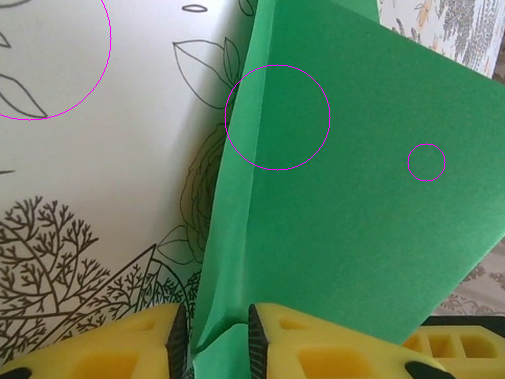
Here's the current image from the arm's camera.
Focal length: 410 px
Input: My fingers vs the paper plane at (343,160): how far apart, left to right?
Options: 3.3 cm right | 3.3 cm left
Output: 3.3 cm right
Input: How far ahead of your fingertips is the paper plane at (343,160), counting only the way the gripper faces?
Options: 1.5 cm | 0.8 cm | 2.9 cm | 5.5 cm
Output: 2.9 cm
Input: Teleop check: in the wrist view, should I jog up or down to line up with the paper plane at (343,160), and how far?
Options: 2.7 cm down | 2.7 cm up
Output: 2.7 cm up
